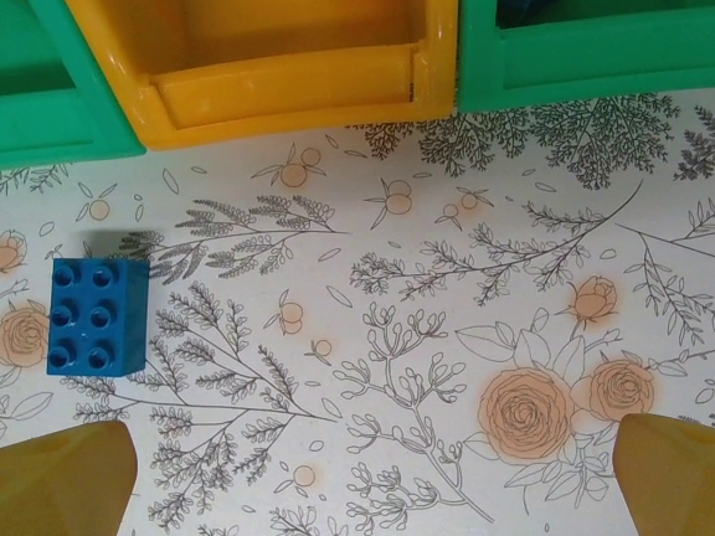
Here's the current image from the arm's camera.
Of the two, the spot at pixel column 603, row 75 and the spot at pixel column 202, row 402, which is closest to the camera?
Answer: The spot at pixel column 603, row 75 is nearer.
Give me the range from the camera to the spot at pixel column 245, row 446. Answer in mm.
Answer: Approximately 210 mm.
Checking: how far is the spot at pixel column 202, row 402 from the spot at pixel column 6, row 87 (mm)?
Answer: approx 169 mm
